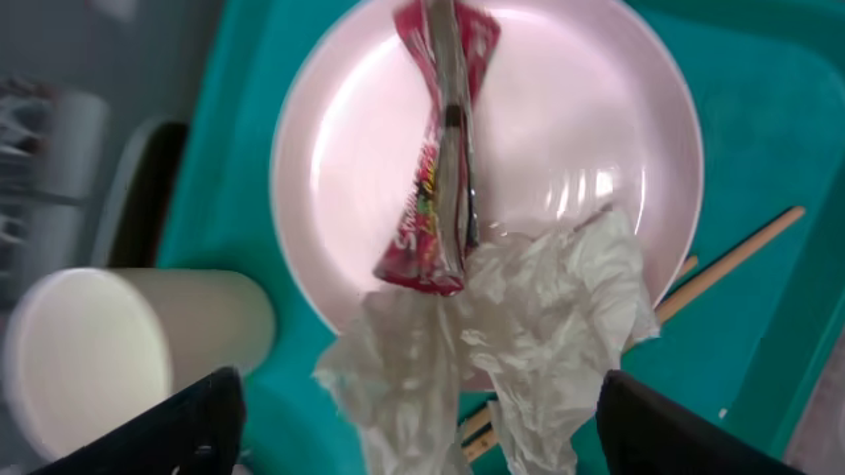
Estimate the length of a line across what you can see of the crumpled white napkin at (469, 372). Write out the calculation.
Actual size ≈ 12.7 cm
Edge pixels: (338, 406), (655, 325)
Size in the image = √((655 − 338)² + (406 − 325)²) = 327 px
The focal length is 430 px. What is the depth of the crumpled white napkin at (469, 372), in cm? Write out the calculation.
Distance from the camera = focal length × actual size / size in the image = 430 × 12.7 / 327 = 16.7 cm
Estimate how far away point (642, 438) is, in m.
0.076
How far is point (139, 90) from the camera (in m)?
0.203
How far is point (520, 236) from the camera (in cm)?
19.8
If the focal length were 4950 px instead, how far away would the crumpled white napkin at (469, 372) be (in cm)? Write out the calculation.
Distance from the camera = focal length × actual size / size in the image = 4950 × 12.7 / 327 = 192.2 cm
